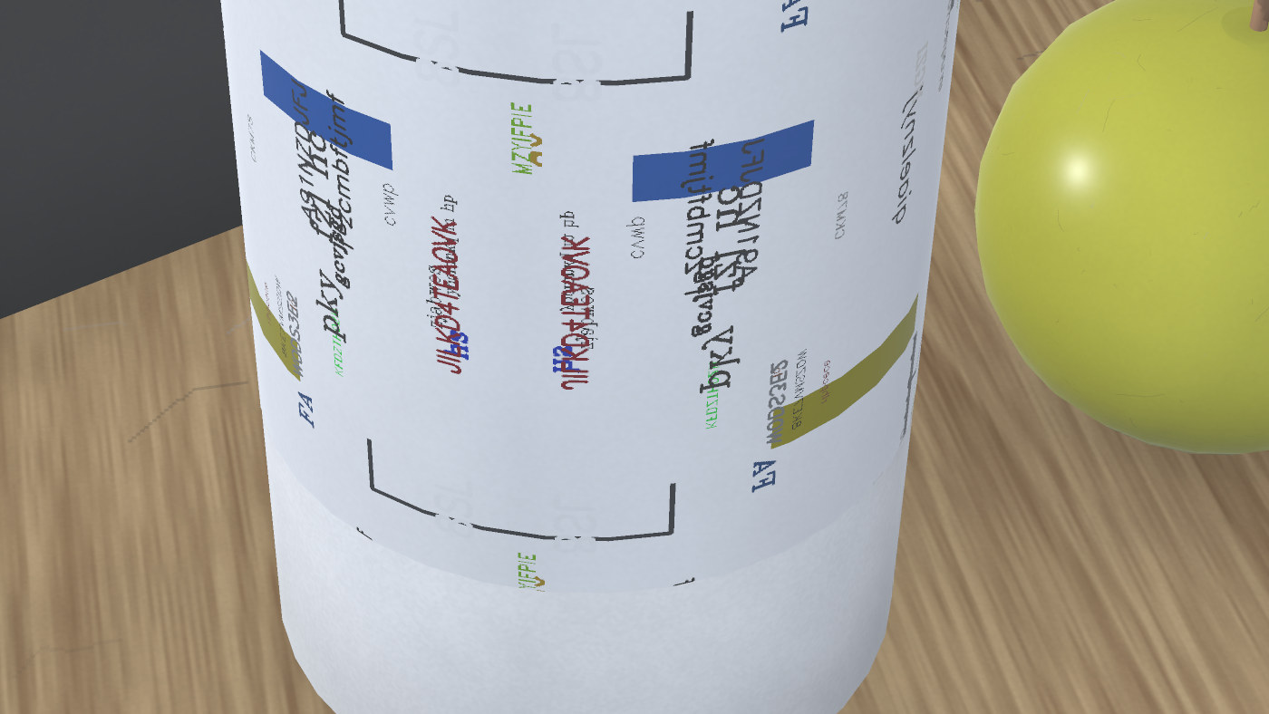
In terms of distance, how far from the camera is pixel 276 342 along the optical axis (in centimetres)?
32.8

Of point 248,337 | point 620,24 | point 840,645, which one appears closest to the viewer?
point 620,24

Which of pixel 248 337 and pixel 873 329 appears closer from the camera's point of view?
pixel 873 329

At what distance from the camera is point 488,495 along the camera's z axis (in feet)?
1.037

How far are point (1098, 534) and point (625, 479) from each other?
0.346 ft

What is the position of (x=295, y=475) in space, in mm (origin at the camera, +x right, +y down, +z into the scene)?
(-43, 15, 339)

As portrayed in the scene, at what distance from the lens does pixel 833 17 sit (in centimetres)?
28.1

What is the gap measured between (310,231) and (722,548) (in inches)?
2.52

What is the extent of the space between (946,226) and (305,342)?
0.522 feet

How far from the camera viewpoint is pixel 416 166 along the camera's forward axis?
0.288 metres

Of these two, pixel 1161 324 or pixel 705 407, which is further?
pixel 1161 324

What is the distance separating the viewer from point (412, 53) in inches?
10.96

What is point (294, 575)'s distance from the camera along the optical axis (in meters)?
0.356

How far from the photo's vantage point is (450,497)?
31.9 centimetres

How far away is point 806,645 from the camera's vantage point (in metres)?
0.347

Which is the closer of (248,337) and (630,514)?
(630,514)

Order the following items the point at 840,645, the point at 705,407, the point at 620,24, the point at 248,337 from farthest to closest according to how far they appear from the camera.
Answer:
the point at 248,337 → the point at 840,645 → the point at 705,407 → the point at 620,24

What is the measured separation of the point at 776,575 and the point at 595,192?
0.069 meters

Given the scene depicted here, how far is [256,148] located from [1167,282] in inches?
5.11

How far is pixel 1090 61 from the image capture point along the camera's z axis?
1.241 ft

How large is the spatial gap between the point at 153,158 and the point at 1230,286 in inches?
6.75

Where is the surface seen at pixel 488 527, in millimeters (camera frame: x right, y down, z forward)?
(-18, 21, 320)

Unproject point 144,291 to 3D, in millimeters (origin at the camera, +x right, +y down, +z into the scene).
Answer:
(-79, -11, 431)
